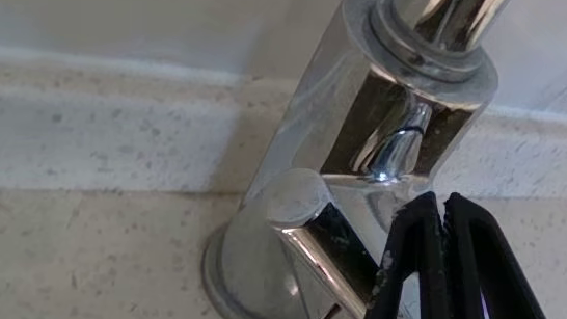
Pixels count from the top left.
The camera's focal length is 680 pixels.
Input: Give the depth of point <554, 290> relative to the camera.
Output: The camera is 0.344 meters from point <554, 290>.
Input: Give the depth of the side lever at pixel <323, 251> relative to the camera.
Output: The camera is 0.150 meters from the side lever at pixel <323, 251>.
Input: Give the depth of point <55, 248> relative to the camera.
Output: The camera is 0.258 meters from point <55, 248>.
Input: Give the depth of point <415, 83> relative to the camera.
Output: The camera is 0.165 meters from point <415, 83>.
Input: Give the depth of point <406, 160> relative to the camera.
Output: The camera is 0.182 meters from point <406, 160>.
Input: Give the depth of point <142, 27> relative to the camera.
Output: The camera is 0.250 meters from point <142, 27>.
